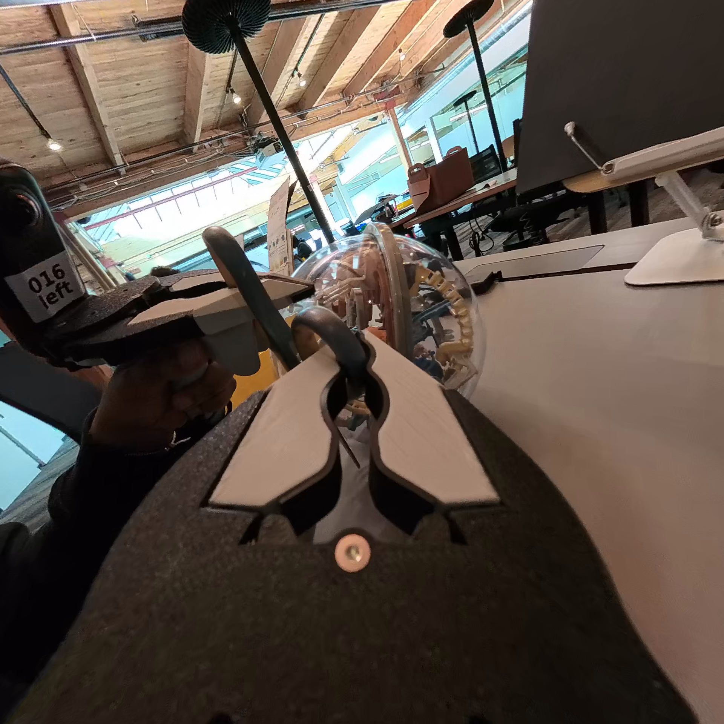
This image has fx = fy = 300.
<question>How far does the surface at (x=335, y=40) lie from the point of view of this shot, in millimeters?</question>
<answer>4805 millimeters</answer>
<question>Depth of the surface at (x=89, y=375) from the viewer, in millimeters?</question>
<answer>1494 millimeters</answer>
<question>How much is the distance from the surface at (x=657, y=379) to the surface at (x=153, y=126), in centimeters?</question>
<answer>660.3 centimeters</answer>
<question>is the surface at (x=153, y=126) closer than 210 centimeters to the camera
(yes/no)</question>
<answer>no</answer>
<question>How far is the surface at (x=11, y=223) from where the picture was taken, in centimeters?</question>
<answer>15.9 centimeters</answer>
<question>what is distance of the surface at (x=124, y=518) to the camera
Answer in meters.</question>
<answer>0.270 meters</answer>
